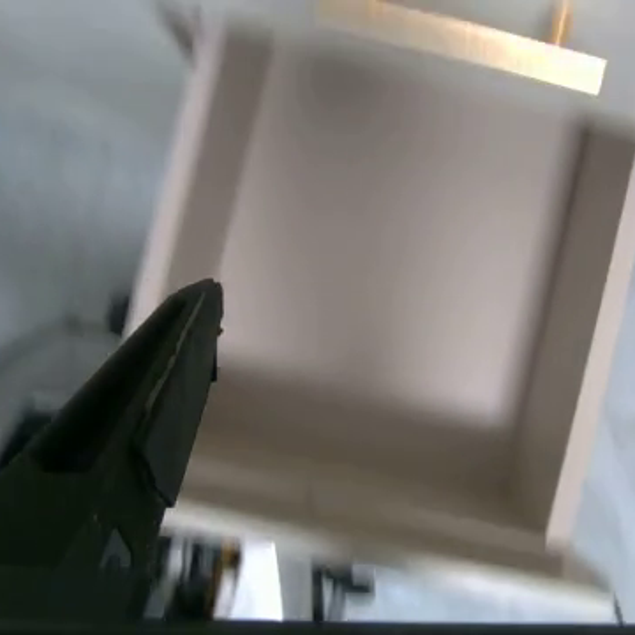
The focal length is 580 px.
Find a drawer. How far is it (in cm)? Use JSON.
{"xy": [406, 193], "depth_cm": 58.1}
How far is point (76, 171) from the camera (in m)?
0.953
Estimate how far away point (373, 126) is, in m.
0.578
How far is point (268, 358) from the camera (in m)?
0.565
